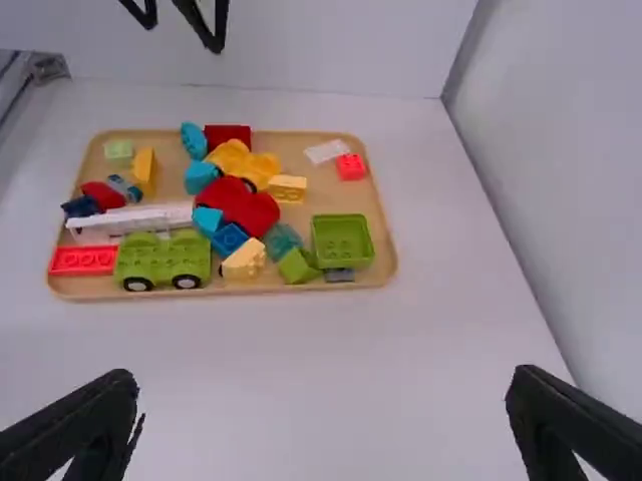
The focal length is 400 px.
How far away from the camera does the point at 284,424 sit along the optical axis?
354 mm

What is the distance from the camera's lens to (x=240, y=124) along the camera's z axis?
1.982 feet

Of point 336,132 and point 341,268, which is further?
point 336,132

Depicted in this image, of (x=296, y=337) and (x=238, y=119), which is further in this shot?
(x=238, y=119)

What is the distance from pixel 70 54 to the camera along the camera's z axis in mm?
587

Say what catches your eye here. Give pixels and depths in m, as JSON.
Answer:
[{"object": "green box-shaped brick", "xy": [343, 242], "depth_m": 0.442}]

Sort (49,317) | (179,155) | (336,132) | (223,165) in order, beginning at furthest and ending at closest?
(336,132) → (179,155) → (223,165) → (49,317)

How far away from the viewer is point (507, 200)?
22.48 inches

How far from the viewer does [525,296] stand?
47.7 cm

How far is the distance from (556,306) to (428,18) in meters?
0.461

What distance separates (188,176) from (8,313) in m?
0.229

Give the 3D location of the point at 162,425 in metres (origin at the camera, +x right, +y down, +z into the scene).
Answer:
(-0.140, 0.157, 0.340)

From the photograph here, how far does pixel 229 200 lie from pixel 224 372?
0.196 metres

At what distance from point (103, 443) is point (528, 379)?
9.3cm

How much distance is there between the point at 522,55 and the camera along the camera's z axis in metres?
0.541

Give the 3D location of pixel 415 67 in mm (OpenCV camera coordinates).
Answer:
(160, -304, 669)

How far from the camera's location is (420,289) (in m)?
0.463

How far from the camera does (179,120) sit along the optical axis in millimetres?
589
